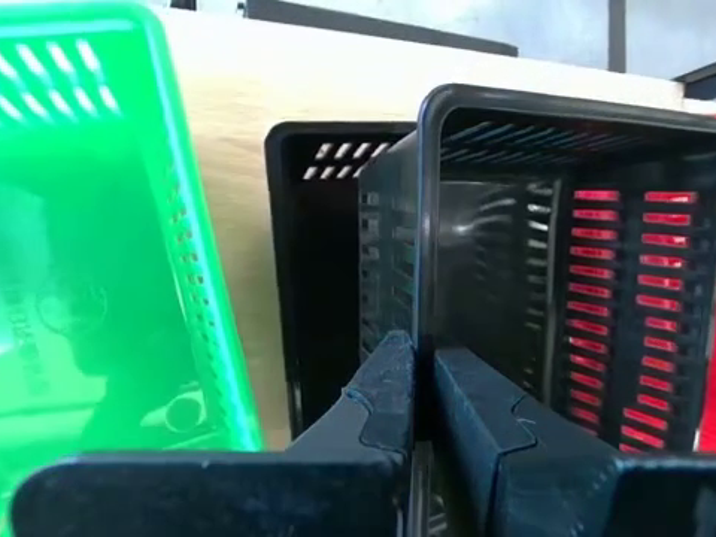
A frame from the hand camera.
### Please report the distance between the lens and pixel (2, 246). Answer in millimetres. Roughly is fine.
173 mm

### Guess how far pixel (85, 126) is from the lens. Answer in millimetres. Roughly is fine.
177 mm

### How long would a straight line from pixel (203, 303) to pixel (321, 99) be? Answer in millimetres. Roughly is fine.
108 mm

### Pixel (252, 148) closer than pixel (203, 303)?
no

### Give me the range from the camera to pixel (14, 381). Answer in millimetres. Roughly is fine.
175 mm

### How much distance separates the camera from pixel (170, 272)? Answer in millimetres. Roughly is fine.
189 mm

